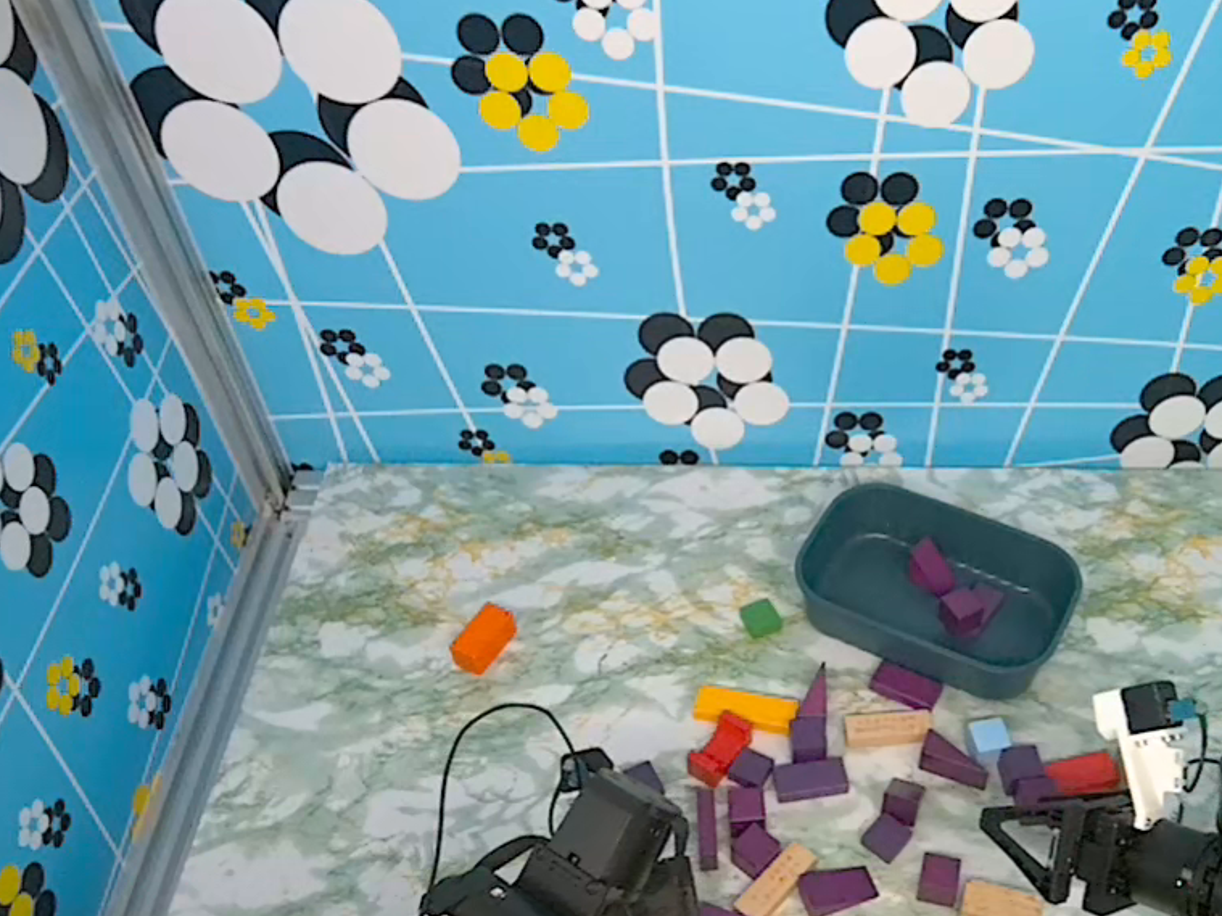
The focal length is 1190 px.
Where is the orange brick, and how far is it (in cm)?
(482, 639), 108.5 cm
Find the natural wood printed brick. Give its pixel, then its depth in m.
(868, 730), 1.025 m
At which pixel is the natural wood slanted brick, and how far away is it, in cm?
(762, 903), 92.6 cm
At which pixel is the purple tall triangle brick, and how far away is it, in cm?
(810, 747), 101.2 cm
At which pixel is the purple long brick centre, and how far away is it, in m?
(826, 892), 0.937 m
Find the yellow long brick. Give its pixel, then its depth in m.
(775, 715), 1.031 m
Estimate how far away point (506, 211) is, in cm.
103.1
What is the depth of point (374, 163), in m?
0.996
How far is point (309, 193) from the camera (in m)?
1.021
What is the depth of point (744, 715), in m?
1.024
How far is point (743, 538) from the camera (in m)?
1.179
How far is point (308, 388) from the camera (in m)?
1.185
